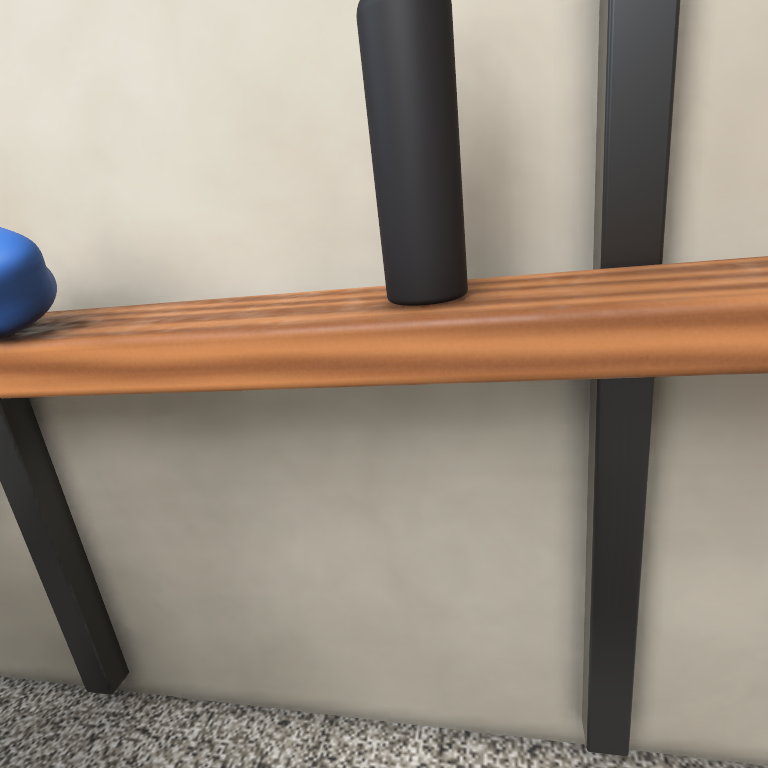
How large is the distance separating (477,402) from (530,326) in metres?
0.28

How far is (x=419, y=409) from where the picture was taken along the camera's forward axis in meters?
0.70

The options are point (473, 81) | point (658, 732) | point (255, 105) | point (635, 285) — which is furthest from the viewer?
point (658, 732)

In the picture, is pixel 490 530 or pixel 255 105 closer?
pixel 255 105

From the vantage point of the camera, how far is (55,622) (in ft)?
3.35

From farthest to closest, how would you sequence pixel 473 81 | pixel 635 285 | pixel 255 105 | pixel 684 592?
pixel 684 592 > pixel 255 105 > pixel 473 81 > pixel 635 285

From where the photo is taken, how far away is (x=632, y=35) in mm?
473

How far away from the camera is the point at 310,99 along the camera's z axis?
59.2 cm

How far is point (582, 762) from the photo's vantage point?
830mm

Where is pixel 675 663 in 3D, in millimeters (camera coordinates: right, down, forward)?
(425, 408, 764)

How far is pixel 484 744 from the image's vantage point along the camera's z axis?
2.866 feet

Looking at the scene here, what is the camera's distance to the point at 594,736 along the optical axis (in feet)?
2.56

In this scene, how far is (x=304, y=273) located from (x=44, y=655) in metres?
0.99

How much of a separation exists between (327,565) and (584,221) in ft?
2.02

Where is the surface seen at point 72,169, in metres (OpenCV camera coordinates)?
(-0.405, -0.279, 0.680)

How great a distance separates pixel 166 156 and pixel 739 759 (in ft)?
3.91

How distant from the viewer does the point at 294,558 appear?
0.84 metres

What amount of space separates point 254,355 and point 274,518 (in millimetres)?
430

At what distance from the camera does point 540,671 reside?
2.690 feet

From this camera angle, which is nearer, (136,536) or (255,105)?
(255,105)

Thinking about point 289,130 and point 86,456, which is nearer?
point 289,130

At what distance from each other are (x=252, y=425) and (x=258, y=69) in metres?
0.45

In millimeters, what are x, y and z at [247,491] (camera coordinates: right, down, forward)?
(-211, 166, 810)
